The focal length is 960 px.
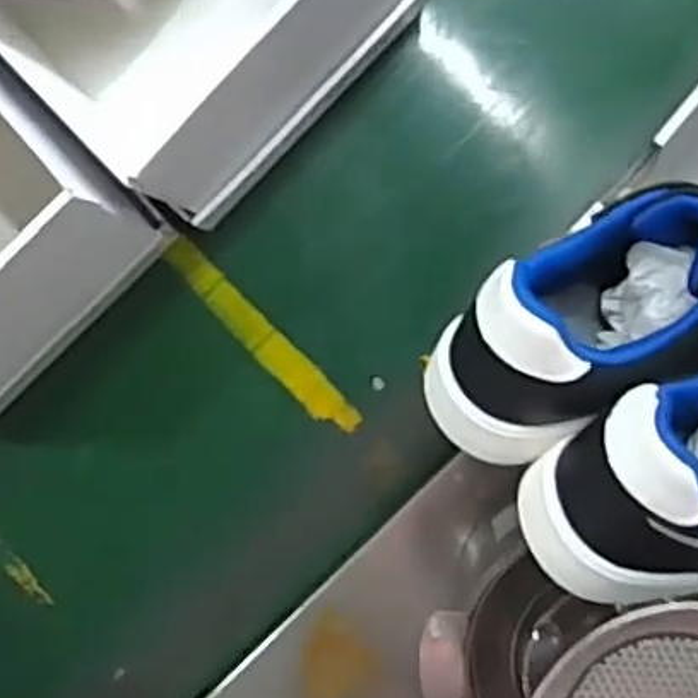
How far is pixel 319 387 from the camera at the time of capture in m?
0.598

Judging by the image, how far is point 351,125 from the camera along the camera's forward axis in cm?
58.4

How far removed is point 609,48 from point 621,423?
11.88 inches

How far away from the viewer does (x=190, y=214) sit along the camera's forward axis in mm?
548

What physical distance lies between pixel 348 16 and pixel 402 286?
16.7cm

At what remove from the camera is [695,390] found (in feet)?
1.250

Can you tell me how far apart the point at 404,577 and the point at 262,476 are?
0.398 ft

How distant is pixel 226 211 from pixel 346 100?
0.323 ft

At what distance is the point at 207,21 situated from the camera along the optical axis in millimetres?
543

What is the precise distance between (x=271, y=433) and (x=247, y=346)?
0.187 ft

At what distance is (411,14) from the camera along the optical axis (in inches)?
22.52

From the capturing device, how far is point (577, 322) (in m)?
0.450

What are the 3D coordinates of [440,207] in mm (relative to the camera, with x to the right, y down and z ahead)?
(55, -85, 585)

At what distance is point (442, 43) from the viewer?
587 mm

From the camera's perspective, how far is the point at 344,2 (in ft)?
1.555

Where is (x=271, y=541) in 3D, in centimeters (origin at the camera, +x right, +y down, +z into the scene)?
(-5.0, 12.3, 61.2)

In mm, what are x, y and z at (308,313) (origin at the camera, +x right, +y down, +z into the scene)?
(-25, -21, 599)

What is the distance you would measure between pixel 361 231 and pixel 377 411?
0.110 metres
